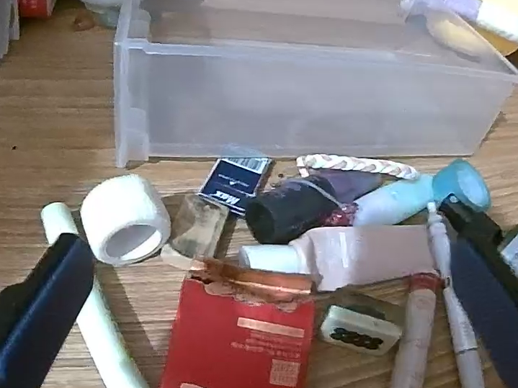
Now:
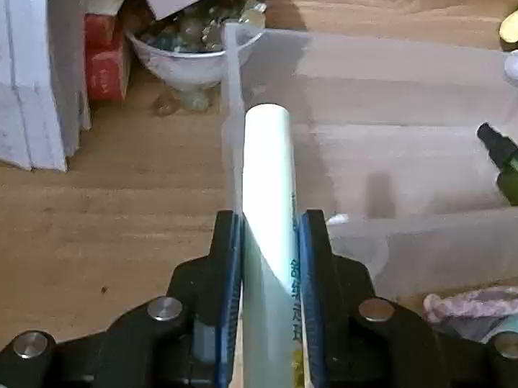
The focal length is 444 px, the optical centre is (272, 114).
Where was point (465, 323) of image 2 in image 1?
[335, 175]
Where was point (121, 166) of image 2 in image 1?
[41, 64]
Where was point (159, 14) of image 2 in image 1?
out of view
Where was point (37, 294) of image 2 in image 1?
out of view
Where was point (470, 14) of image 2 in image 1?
out of view
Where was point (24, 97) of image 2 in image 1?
out of view
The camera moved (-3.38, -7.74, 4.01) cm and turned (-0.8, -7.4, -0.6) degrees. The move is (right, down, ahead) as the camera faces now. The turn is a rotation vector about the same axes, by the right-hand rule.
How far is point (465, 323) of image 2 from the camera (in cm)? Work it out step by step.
Match in image 1: (335, 175)
Lens distortion: too large to triangulate
Estimated depth ≈ 19.3 cm
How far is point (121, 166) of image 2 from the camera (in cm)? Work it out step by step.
Match in image 1: (41, 64)
Lens distortion: too large to triangulate
Estimated depth ≈ 27.8 cm
